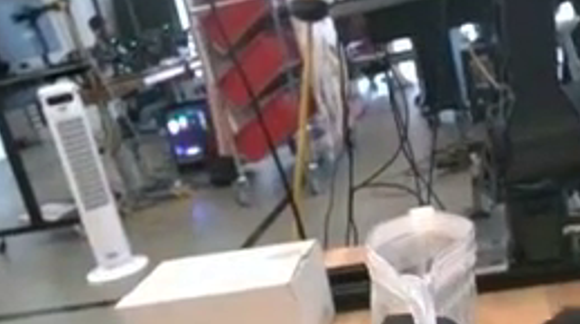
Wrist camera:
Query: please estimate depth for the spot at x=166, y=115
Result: about 4.46 m
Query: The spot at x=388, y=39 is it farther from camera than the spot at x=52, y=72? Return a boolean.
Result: false
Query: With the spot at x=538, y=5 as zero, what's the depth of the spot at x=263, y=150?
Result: about 3.16 m
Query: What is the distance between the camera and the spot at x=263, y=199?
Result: about 3.73 m
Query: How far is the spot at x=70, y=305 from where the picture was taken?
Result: about 3.19 m
